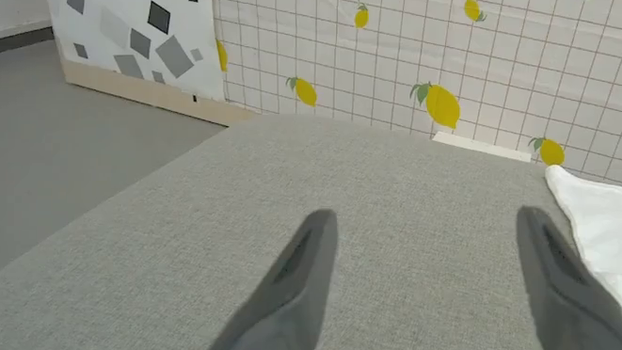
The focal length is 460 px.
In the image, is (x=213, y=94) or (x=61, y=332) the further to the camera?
(x=213, y=94)

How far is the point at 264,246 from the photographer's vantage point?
0.358 metres

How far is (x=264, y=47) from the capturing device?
1.161 meters

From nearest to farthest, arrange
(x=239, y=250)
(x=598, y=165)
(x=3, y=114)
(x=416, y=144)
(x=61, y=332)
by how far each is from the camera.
(x=61, y=332)
(x=239, y=250)
(x=416, y=144)
(x=598, y=165)
(x=3, y=114)

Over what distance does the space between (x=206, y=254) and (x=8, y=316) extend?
118mm

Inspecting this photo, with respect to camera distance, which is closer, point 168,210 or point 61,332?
point 61,332

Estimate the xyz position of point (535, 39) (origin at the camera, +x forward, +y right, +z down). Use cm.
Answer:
(84.9, 43.6, -27.1)

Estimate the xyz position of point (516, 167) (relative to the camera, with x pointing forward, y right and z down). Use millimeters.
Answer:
(459, 215, -9)

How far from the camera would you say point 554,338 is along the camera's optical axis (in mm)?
81

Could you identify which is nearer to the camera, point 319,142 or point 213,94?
point 319,142

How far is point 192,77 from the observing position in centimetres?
131.2

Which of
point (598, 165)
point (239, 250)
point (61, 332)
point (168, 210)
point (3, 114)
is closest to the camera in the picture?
point (61, 332)

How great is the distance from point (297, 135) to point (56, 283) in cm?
27.6

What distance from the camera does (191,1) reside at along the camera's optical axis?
3.905 ft

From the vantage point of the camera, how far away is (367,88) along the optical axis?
1.078 meters

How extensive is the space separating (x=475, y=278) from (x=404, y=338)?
0.251 feet

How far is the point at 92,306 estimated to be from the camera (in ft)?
1.039

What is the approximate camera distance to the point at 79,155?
4.115 feet

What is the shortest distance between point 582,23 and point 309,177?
26.69 inches

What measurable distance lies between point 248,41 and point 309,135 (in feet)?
2.332

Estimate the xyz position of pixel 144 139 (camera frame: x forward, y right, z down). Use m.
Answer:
(1.313, -0.423, -0.091)

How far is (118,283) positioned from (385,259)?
180 mm

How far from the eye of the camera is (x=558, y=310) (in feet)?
0.262
